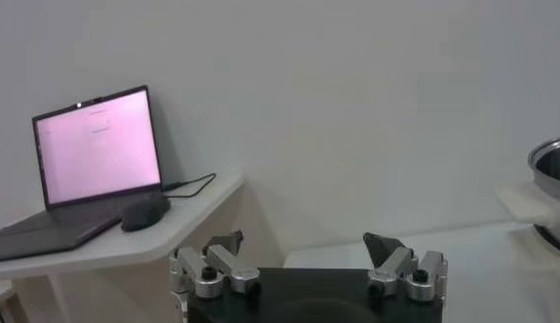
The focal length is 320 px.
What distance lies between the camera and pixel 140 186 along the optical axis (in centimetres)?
75.1

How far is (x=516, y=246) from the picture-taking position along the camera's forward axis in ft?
1.175

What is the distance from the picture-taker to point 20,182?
91.8 cm

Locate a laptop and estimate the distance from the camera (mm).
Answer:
[83, 170], 800 mm

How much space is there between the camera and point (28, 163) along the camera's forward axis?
35.35 inches

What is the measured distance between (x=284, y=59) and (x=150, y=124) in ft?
1.120

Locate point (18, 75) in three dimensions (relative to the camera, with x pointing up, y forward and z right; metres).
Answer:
(0.221, 0.845, -0.674)

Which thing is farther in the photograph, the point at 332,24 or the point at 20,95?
the point at 20,95

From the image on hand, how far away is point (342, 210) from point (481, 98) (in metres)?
0.359

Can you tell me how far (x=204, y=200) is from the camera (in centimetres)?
60.7

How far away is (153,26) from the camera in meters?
0.727

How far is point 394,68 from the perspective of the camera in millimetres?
623

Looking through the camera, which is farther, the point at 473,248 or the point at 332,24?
the point at 332,24

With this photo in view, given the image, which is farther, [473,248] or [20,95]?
[20,95]

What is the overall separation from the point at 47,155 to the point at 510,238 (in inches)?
38.96

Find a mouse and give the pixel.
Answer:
(144, 212)

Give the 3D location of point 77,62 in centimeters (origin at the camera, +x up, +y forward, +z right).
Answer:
(24.0, 79.6, -49.4)

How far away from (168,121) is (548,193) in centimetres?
71.8

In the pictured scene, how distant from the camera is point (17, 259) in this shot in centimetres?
54.0
